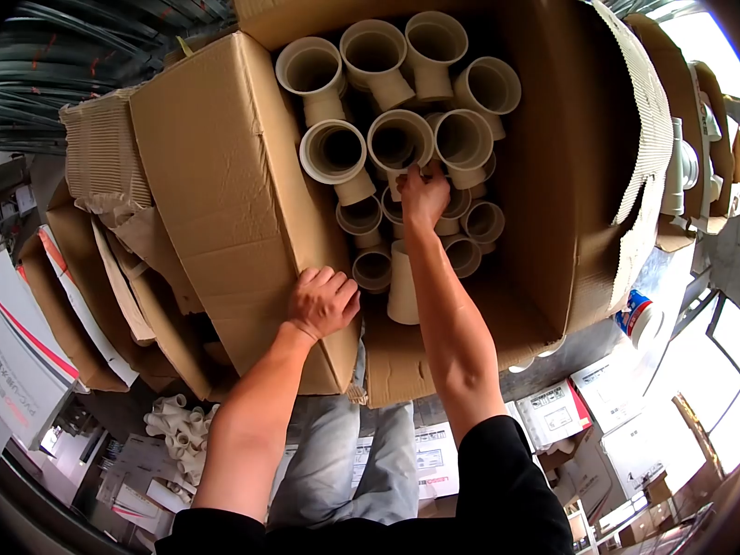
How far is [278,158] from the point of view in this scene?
1.227 feet

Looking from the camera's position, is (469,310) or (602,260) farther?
(602,260)

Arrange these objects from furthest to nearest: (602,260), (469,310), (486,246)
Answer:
(486,246)
(602,260)
(469,310)

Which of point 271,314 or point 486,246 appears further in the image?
point 486,246

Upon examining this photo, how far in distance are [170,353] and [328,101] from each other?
0.69 m

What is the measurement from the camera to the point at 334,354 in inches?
21.43

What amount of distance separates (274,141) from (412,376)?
53.7 centimetres

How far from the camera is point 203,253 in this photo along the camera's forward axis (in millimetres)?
435

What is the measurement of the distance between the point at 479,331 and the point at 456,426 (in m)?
0.12

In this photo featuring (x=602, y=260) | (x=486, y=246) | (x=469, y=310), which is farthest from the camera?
(x=486, y=246)

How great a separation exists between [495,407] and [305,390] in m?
0.41

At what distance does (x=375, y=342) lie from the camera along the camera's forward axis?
736mm

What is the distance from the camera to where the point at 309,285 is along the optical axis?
1.418 feet

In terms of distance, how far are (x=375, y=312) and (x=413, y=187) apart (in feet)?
1.58

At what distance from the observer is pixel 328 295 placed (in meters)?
0.44

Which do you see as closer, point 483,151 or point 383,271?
point 483,151

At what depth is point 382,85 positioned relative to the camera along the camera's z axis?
18.35 inches

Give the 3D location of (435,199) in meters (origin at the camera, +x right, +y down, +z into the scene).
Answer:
(0.104, -0.122, 0.424)

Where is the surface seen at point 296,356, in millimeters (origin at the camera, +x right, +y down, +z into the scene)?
(-107, 116, 392)

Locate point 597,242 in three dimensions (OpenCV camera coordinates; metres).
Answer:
(0.427, -0.062, 0.401)

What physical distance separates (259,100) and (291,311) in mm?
340

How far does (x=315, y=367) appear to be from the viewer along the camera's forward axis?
534mm

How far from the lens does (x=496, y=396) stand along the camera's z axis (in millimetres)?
281
